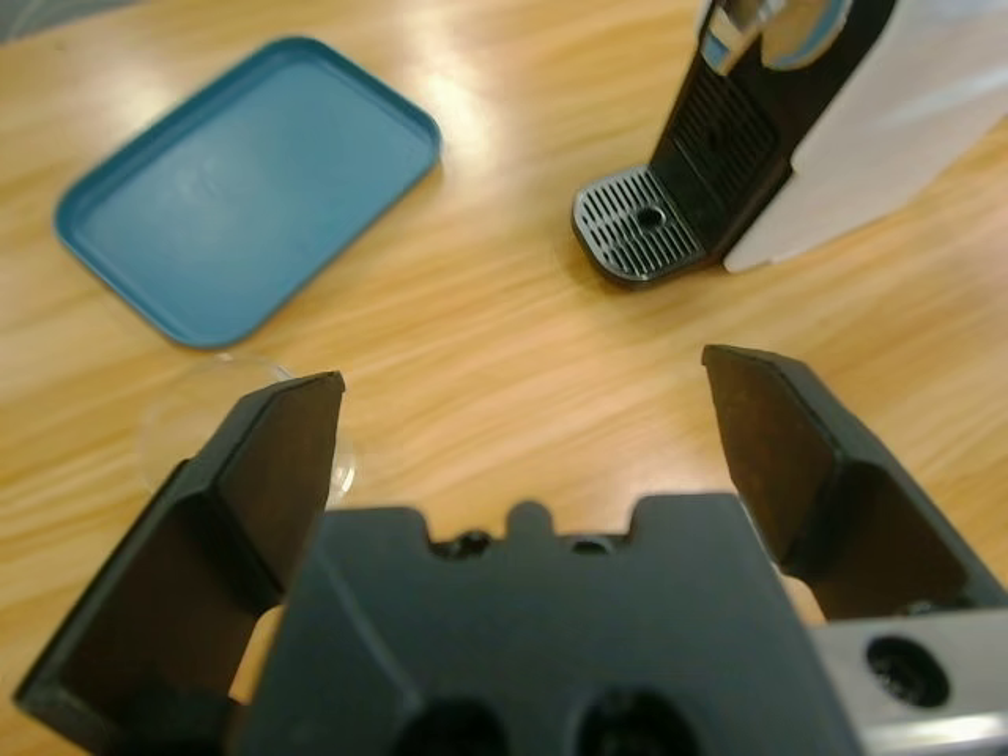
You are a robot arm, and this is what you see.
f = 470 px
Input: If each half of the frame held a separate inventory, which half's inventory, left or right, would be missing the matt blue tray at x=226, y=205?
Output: right
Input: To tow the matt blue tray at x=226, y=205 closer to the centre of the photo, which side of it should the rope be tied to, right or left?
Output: right
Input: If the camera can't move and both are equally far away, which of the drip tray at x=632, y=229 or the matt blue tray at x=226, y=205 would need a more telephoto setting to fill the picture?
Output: the drip tray
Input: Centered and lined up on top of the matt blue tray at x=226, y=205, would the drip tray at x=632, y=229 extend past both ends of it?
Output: no
